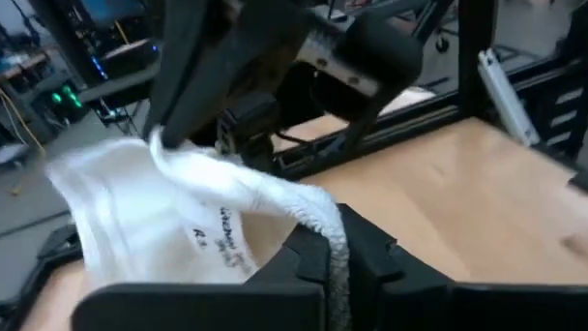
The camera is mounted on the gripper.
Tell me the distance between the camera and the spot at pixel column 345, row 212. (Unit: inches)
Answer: Roughly 3.9 inches
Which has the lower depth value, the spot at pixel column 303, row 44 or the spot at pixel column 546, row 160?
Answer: The spot at pixel column 303, row 44
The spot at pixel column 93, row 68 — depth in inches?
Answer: Roughly 31.8 inches
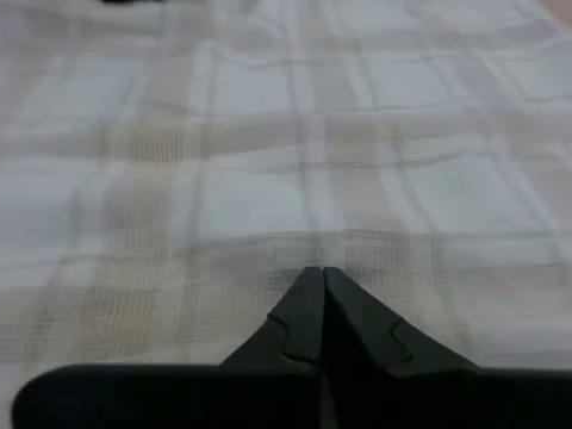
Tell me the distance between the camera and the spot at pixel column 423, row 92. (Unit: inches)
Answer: Roughly 6.6 inches
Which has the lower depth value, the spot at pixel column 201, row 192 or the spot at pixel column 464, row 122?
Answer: The spot at pixel column 201, row 192
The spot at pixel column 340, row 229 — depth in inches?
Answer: Roughly 4.8 inches
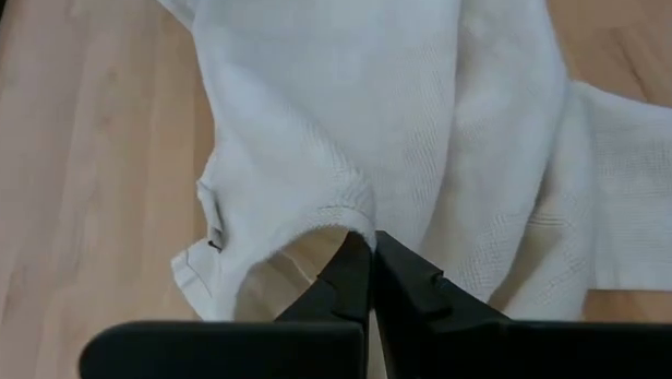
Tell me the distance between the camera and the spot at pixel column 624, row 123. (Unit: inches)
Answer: Roughly 7.7 inches
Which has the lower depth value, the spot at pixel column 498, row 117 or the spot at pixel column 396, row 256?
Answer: The spot at pixel column 396, row 256
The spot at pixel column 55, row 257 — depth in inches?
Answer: Roughly 11.7 inches
